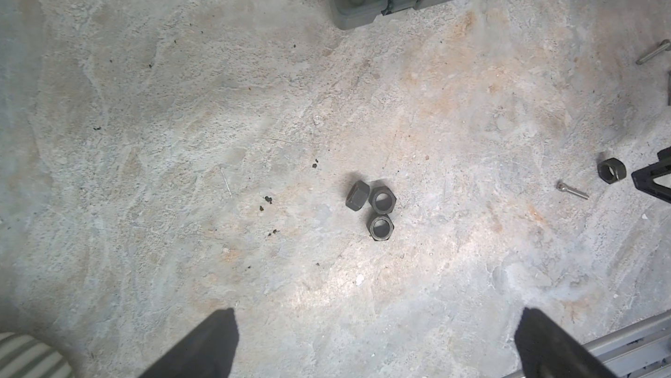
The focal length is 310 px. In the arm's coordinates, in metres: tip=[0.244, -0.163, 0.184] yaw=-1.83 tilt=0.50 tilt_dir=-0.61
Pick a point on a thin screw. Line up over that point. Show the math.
Thin screw: at (665, 46)
Where the gripper would land: (336, 205)
Gap right in the picture ≈ 0.336 m
Gap up in the picture ≈ 0.143 m
Picture right, in the arm's axes = (cos(yaw), sin(yaw)) = (cos(-1.83), sin(-1.83)) = (-0.256, -0.967)
Picture up, in the arm's axes = (-sin(yaw), cos(yaw)) = (0.967, -0.256)
Move = gap right × picture right + gap up × picture up = 0.336 × (-0.256, -0.967) + 0.143 × (0.967, -0.256) = (0.052, -0.362) m
Target = tip + move = (0.244, -0.163) + (0.052, -0.362) = (0.296, -0.525) m
Distance to move = √(0.052² + (-0.362)²) = 0.366 m
Lined up already (within 0.02 m)? 0.366 ≥ 0.02, so no
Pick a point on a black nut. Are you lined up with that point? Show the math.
Black nut: at (612, 168)
Where the gripper would land: (336, 205)
Gap right in the picture ≈ 0.265 m
Gap up in the picture ≈ 0.026 m
Picture right, in the arm's axes = (cos(yaw), sin(yaw)) = (cos(-1.83), sin(-1.83)) = (-0.256, -0.967)
Picture up, in the arm's axes = (-sin(yaw), cos(yaw)) = (0.967, -0.256)
Move = gap right × picture right + gap up × picture up = 0.265 × (-0.256, -0.967) + 0.026 × (0.967, -0.256) = (-0.043, -0.263) m
Target = tip + move = (0.244, -0.163) + (-0.043, -0.263) = (0.201, -0.426) m
Distance to move = √((-0.043)² + (-0.263)²) = 0.266 m
Lined up (within 0.02 m)? 0.266 ≥ 0.02, so no
